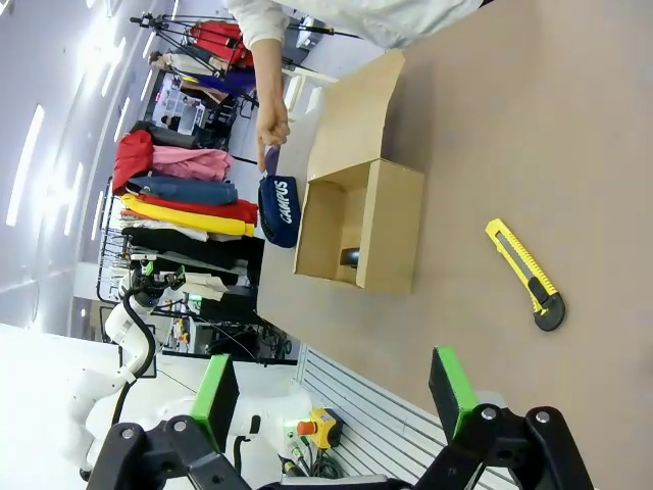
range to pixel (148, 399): 106.2 centimeters
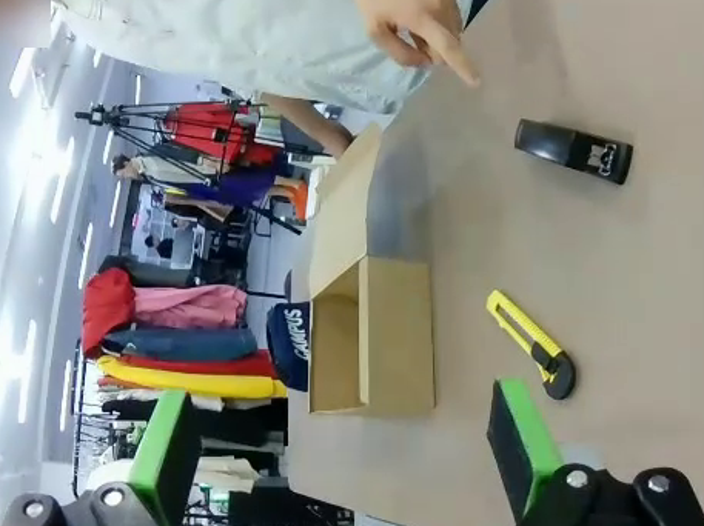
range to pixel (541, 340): 46.0 centimeters
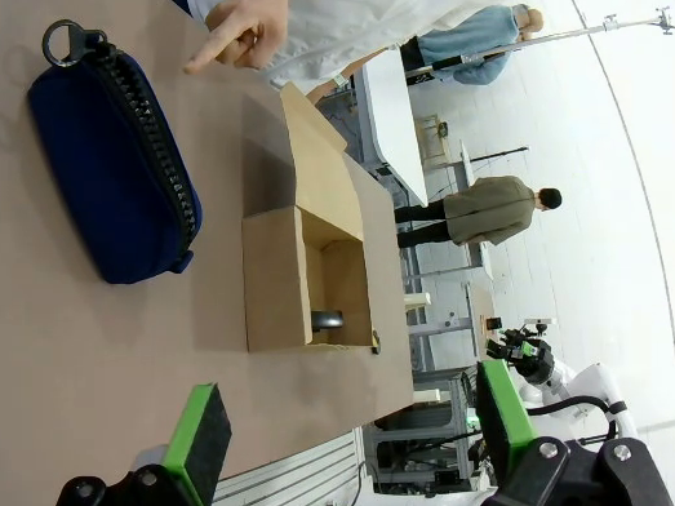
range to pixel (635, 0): 367.7 centimeters
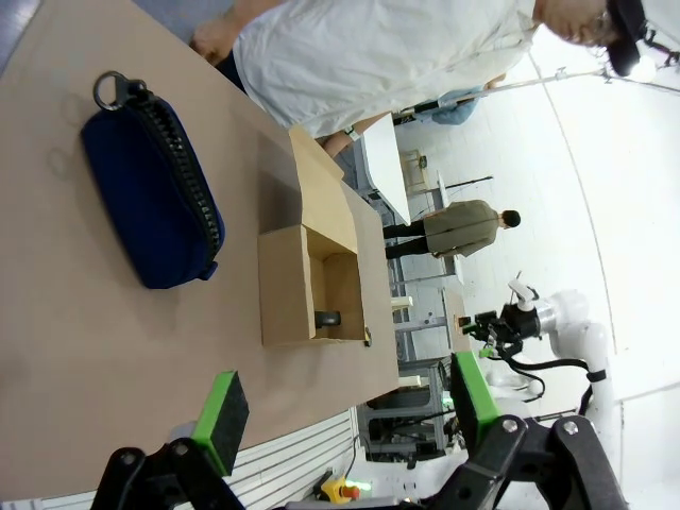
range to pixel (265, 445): 72.0 centimeters
